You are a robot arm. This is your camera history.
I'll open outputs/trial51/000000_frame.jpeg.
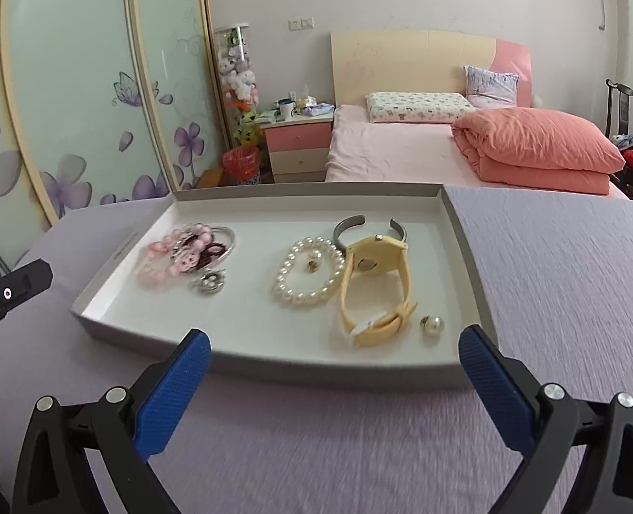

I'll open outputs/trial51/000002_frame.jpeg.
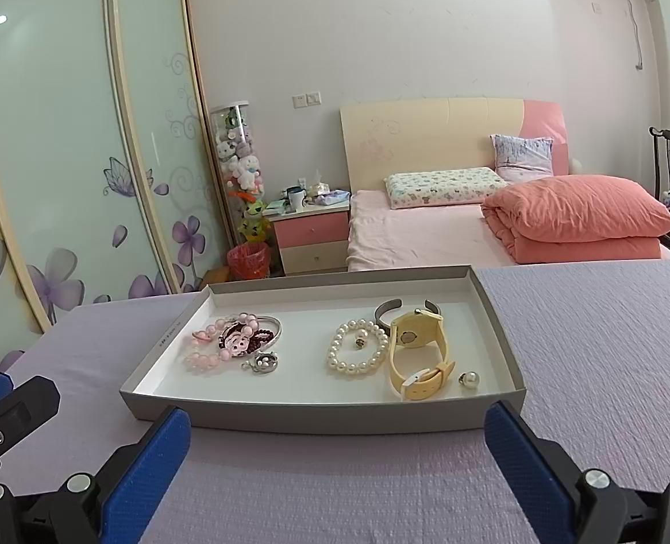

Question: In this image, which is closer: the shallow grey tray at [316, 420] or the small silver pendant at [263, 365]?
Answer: The shallow grey tray.

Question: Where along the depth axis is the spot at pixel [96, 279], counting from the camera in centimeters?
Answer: 114.9 cm.

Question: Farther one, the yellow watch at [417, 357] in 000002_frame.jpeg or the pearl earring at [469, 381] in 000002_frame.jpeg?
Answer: The yellow watch.

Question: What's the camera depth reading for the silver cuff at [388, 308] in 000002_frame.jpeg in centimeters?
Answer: 37.4 cm.

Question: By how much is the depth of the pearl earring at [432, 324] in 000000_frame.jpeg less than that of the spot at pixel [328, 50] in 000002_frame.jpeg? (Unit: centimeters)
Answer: 172.3 cm.

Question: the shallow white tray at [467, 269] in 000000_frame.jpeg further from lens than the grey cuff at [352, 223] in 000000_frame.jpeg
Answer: Nope.

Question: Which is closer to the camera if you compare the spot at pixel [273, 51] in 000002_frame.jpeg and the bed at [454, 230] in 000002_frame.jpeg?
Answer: The bed at [454, 230] in 000002_frame.jpeg.

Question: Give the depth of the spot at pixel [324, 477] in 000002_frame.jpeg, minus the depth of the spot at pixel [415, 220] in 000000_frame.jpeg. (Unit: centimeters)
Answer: -8.7 cm.

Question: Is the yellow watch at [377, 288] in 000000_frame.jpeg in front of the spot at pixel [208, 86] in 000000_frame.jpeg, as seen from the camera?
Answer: Yep.

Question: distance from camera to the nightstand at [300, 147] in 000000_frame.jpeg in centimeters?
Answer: 184.0 cm.

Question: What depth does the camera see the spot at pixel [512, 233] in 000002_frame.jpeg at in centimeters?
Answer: 120.6 cm.

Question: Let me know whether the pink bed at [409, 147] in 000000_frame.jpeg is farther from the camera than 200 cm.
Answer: Nope.

